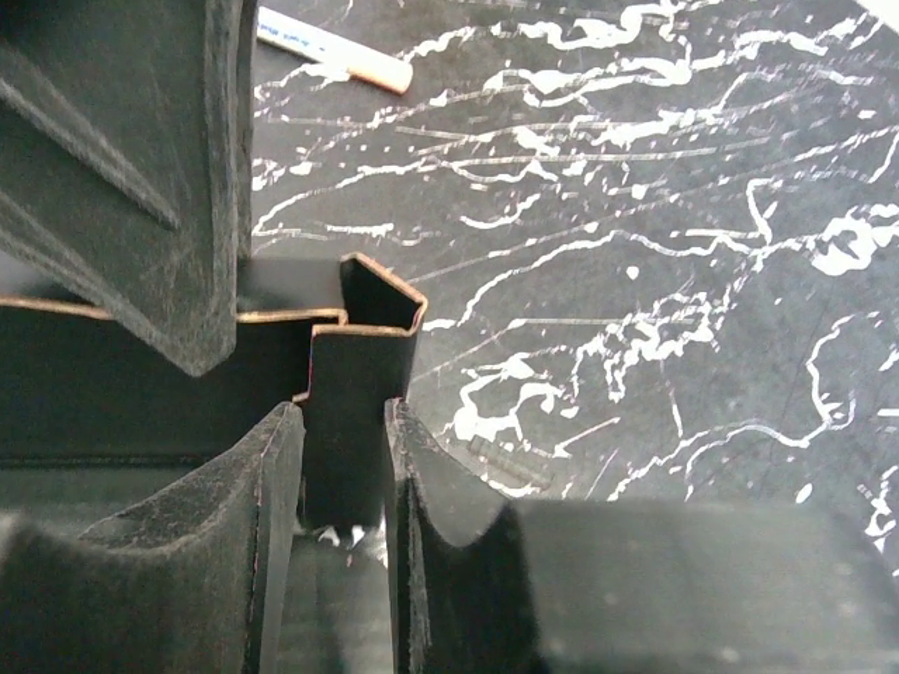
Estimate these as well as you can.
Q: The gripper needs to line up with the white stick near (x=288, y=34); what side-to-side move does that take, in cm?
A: Around 2.9cm left.
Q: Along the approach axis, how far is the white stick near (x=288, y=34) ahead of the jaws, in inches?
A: Estimated 8.8in.
